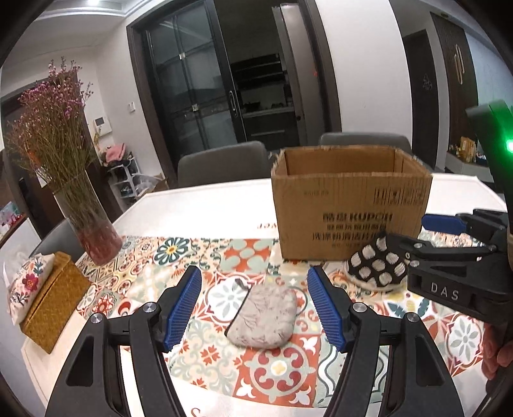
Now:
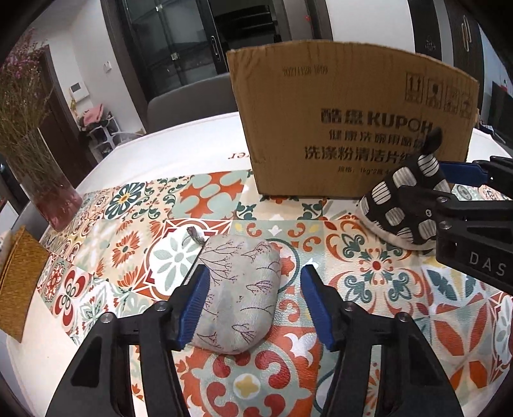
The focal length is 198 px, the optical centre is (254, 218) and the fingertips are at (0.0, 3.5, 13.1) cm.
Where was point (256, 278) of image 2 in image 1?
[285, 306]
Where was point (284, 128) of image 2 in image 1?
[301, 223]
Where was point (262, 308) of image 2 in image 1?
[289, 322]
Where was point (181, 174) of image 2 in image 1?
[221, 237]
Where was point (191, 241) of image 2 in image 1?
[238, 287]
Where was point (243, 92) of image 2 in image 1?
[279, 202]
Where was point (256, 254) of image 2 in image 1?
[284, 295]
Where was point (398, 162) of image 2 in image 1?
[369, 239]
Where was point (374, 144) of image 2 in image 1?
[354, 230]
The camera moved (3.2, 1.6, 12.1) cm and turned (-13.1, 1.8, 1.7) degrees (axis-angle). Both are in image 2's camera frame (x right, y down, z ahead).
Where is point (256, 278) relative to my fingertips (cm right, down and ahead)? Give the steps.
Same point in image 1: (285, 306)
Lens distortion: too large to triangulate
Depth ≈ 12.6 cm
Right of the camera ≈ 0.1 cm
Down from the camera ≈ 4.0 cm
From the fingertips = (right, down, depth) - fingertips = (0.1, 4.0, 12.6) - (0.0, 3.5, 13.1) = (0.1, 0.5, -0.5) cm
Between the fingers? yes
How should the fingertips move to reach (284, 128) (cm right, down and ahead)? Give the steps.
Same point in image 1: (301, 223)
Lens distortion: too large to triangulate
Depth ≈ 14.7 cm
Right of the camera ≈ 2.4 cm
Down from the camera ≈ -7.3 cm
From the fingertips = (right, down, depth) - fingertips = (2.4, -7.3, 14.7) - (0.0, 3.5, 13.1) = (2.4, -10.8, 1.6) cm
Between the fingers? no
